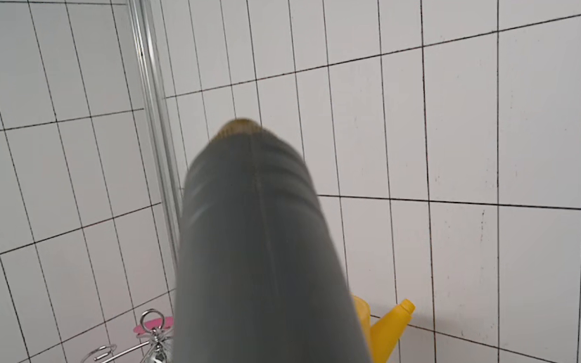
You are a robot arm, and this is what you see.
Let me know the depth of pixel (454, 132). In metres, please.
0.534 m.
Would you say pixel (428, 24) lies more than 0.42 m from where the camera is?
Yes.
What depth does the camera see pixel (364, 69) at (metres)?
0.598 m.
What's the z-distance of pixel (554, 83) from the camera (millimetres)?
462 mm.
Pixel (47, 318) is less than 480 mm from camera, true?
No.
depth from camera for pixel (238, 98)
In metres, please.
0.762 m.
